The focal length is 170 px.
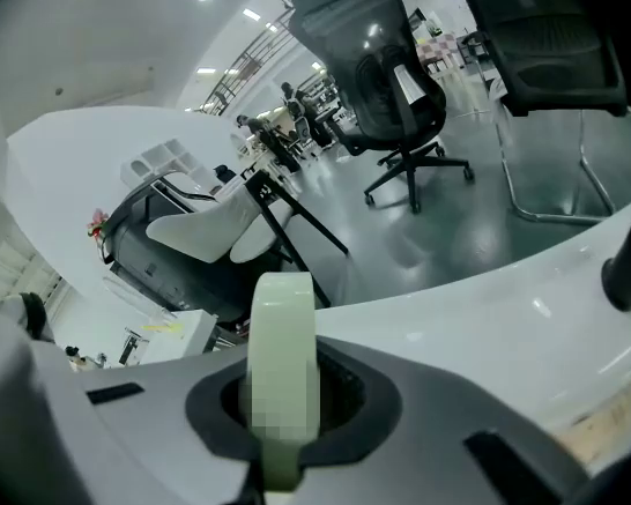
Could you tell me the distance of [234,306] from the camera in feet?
3.065

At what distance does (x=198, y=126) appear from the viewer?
2.459 meters

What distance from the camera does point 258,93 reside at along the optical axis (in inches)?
157.32

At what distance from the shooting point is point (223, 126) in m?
3.103

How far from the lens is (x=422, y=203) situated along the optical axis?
883 mm

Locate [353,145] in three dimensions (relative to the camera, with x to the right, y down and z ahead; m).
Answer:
(0.206, -0.565, 0.832)

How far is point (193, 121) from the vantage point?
94.05 inches

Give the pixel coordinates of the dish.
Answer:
(281, 329)

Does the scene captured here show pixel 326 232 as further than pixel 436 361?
Yes

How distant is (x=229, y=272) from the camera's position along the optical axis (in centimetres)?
92.1

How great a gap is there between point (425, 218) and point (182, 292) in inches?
53.57

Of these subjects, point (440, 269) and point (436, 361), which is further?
point (440, 269)

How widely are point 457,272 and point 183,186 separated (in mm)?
1479

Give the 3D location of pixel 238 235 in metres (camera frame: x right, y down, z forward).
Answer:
(-0.262, -0.059, 0.560)

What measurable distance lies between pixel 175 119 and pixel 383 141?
358.4cm

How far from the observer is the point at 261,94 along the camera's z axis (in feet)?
13.240

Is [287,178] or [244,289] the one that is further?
[287,178]

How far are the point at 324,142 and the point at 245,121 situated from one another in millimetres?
1678
